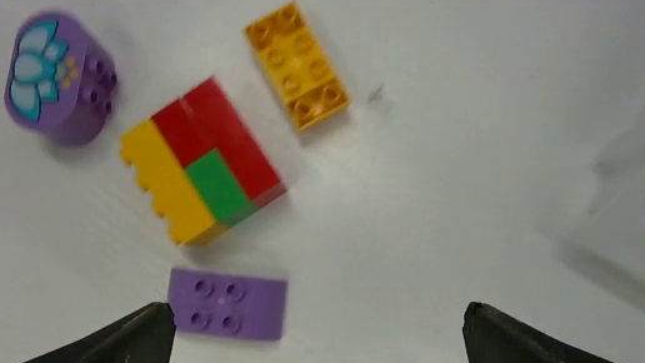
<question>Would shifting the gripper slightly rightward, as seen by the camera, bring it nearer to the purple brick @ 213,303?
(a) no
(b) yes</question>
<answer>a</answer>
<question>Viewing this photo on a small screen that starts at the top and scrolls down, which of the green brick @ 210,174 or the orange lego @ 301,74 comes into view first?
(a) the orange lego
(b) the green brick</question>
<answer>a</answer>
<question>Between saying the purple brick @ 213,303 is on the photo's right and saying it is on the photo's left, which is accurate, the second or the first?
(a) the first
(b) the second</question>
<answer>b</answer>
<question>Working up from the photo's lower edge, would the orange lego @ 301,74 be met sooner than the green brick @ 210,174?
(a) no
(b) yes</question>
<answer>a</answer>
